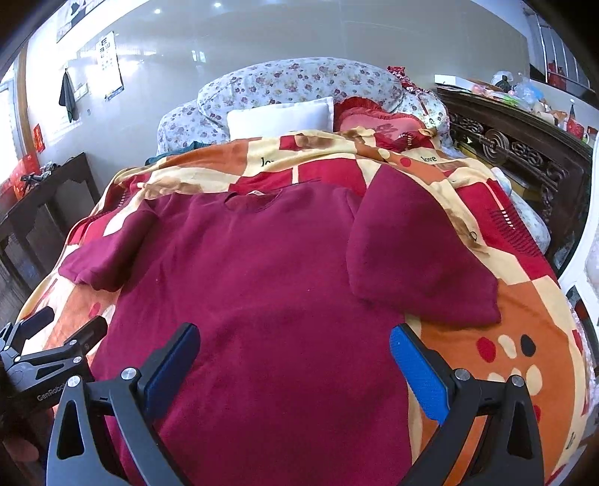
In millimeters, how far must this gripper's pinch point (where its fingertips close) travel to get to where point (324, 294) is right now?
91

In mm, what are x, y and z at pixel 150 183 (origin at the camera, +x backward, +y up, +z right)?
(-420, 165, -323)

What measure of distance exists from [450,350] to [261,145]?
0.549 meters

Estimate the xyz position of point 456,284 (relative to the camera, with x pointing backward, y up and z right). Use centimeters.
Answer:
(-20.7, -2.9, 17.7)

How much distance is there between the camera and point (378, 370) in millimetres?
166

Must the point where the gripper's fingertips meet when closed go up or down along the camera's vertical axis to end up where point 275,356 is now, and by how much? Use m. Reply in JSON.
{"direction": "down", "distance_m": 0.048}

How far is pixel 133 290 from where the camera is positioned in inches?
9.91

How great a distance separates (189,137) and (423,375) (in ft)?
3.479

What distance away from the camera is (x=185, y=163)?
0.506 m

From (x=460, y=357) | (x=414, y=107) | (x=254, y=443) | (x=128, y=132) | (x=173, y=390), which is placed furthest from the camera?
(x=128, y=132)

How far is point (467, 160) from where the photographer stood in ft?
1.598

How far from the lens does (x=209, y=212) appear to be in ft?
1.042

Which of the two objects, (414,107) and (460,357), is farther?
(414,107)

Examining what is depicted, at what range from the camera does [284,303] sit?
21.7 centimetres

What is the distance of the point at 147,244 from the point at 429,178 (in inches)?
22.25

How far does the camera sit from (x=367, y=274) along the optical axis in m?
0.199

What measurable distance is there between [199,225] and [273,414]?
0.254 metres

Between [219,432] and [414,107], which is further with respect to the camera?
[414,107]

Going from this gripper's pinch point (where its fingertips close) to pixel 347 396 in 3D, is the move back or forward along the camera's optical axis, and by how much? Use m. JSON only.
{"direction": "forward", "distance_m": 0.027}

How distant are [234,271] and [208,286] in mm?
35

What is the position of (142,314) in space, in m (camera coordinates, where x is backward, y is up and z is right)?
(-0.232, -0.069, -0.187)

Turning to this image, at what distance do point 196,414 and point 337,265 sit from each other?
199 mm

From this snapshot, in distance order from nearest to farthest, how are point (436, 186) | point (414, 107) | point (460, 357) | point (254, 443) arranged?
1. point (254, 443)
2. point (460, 357)
3. point (436, 186)
4. point (414, 107)

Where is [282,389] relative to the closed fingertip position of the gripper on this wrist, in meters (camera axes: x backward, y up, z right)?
(-0.037, -0.071, -0.011)

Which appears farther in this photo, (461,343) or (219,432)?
(461,343)

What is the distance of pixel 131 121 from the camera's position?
0.997 meters

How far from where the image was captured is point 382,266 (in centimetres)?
19.7
